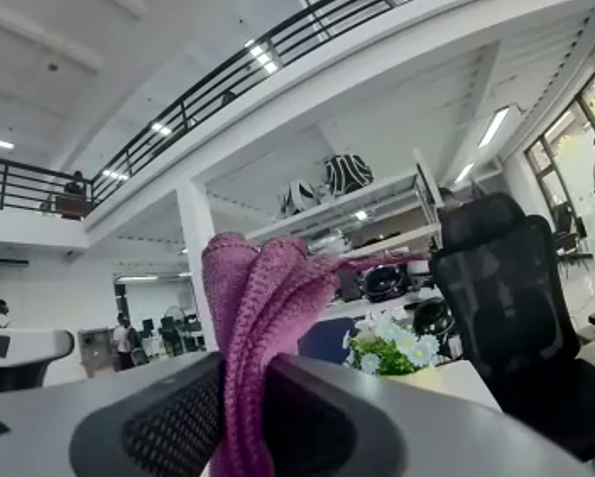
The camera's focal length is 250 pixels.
Which is nearer in depth, the spot at <401, 9> or the spot at <408, 367>?
the spot at <408, 367>
How far away from the viewer does the spot at <436, 301> sit? Report lengths in feet. Round it.
6 feet
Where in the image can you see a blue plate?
blue plate not visible
Is the cloth @ <252, 372> further back in the scene than the spot at <264, 190>? Return a boolean.
false
